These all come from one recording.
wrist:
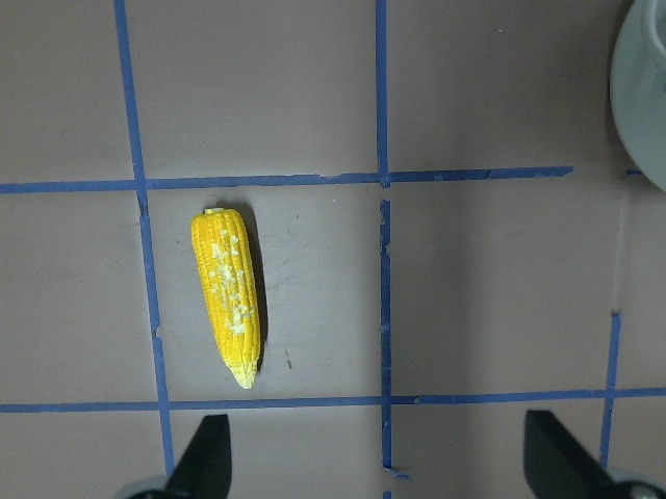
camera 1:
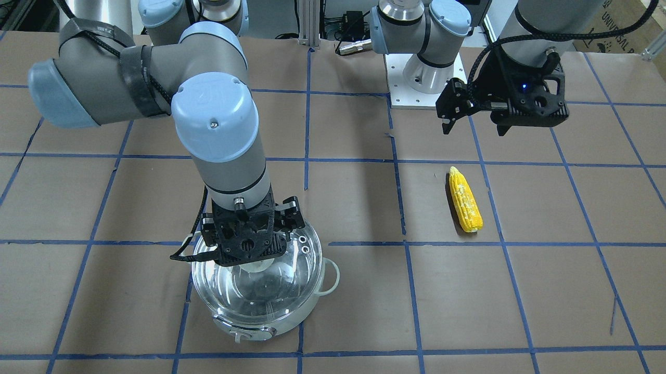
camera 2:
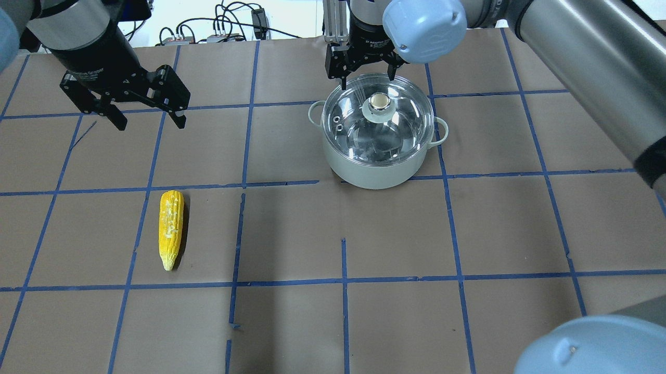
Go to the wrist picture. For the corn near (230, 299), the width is 48 millimetres.
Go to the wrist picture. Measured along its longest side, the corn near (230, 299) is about 187 millimetres.
